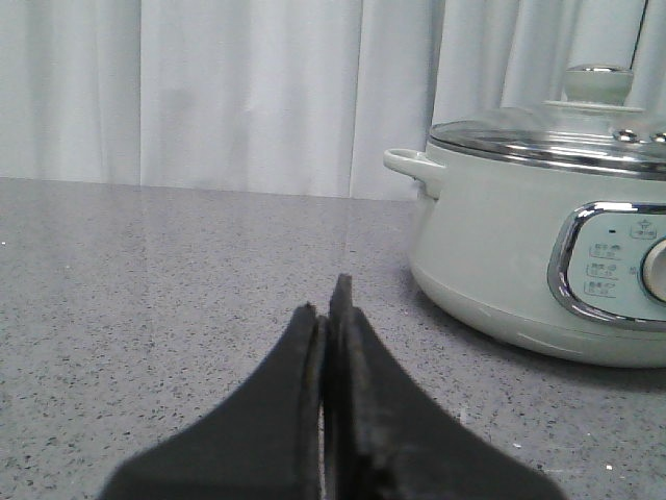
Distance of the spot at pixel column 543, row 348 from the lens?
33 centimetres
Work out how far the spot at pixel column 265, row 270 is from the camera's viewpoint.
47 centimetres
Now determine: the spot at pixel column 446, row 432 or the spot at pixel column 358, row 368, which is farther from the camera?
The spot at pixel column 358, row 368
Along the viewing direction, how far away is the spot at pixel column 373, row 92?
75 centimetres
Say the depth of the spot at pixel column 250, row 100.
75 centimetres
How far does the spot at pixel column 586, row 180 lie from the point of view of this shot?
29 centimetres
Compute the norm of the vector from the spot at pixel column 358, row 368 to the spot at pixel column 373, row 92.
69 centimetres
